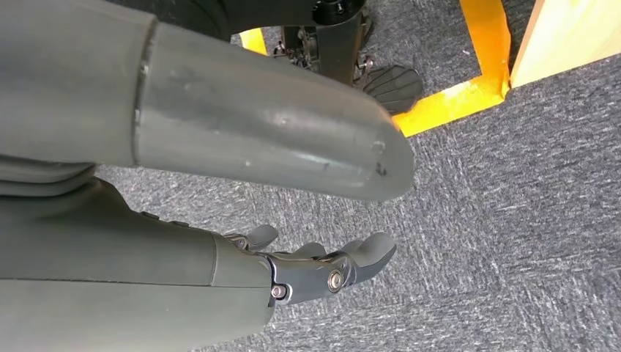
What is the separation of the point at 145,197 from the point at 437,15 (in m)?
0.876

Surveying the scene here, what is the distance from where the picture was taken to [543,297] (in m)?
0.530

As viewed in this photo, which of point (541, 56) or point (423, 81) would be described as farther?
point (423, 81)

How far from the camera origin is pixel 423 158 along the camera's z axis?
623 millimetres

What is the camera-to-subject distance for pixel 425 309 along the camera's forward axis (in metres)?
0.606

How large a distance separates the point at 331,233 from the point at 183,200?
1.429 ft

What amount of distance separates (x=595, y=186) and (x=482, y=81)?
24.4 cm

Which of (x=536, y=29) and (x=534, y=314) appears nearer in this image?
(x=536, y=29)

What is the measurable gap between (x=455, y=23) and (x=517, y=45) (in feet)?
0.377

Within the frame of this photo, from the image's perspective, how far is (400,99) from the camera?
63.6 centimetres

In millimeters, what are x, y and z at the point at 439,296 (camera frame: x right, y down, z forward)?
(236, 223, 597)

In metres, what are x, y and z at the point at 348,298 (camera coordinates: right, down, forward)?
(0.078, 0.252, 0.670)

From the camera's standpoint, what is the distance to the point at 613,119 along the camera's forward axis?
50.0 cm

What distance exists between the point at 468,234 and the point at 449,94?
0.257 meters

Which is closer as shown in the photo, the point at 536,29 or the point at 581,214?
the point at 536,29

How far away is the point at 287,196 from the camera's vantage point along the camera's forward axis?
744 mm

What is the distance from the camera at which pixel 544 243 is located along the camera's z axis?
533 mm

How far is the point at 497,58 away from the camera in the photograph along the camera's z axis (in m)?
0.574

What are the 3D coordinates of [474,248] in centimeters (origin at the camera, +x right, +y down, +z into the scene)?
(29.0, 13.0, 57.7)

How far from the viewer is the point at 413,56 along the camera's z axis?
0.639 meters

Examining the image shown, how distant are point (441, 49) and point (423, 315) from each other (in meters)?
0.500
